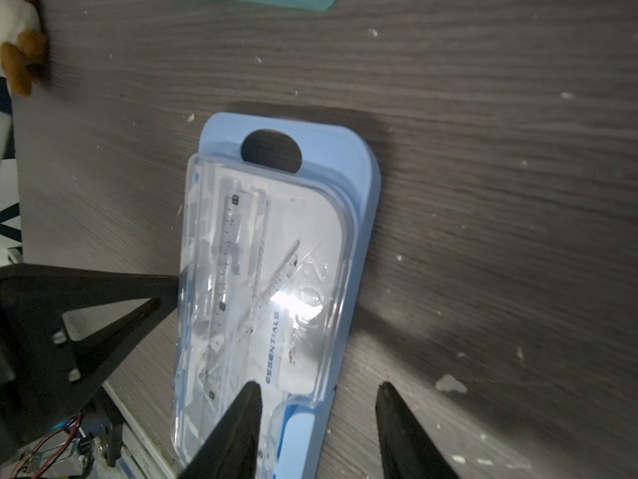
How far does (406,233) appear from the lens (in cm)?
10.8

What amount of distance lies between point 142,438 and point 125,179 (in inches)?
9.11

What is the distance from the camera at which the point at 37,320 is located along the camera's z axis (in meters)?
0.119

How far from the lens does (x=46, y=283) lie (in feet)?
0.425

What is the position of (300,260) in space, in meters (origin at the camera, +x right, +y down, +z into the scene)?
(-0.008, 0.008, 0.113)

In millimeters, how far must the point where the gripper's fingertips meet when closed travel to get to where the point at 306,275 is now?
42

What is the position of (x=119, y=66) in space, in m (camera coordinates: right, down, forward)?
(-0.157, -0.127, 0.217)

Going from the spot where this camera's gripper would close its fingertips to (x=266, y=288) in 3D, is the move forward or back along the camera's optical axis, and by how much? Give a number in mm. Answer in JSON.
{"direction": "forward", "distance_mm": 31}

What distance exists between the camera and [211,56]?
157 mm

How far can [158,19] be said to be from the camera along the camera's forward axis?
0.594ft

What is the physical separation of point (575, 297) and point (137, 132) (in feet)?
0.902

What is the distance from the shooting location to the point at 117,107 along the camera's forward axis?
8.89 inches

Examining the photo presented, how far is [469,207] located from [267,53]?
117 mm

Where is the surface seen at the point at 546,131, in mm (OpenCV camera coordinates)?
(71, -31, 82)

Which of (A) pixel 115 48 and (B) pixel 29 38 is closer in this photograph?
(A) pixel 115 48

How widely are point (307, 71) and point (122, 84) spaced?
18.3 centimetres

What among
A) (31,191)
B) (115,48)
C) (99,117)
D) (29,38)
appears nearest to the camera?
(115,48)

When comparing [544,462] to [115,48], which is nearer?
[544,462]

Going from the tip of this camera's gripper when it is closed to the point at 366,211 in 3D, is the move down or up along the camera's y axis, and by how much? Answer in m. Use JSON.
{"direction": "up", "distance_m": 0.061}

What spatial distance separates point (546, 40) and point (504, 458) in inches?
5.28

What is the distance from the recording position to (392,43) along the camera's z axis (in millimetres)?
102

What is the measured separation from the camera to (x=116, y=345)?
0.499 ft

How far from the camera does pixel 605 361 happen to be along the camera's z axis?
0.262ft

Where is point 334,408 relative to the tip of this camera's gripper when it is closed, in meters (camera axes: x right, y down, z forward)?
(0.005, 0.031, 0.045)

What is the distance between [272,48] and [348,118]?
5.5cm

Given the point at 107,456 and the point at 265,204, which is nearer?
the point at 265,204

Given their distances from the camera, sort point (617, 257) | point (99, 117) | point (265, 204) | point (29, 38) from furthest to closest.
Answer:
1. point (29, 38)
2. point (99, 117)
3. point (265, 204)
4. point (617, 257)
